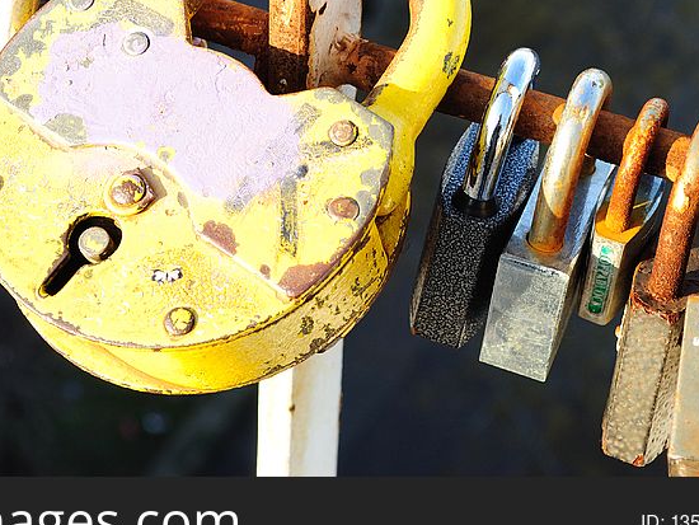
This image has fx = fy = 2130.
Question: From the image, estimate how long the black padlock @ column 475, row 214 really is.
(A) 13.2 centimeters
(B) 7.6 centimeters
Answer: B

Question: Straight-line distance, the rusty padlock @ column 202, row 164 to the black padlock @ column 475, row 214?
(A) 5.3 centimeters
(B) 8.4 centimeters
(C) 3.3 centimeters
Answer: B

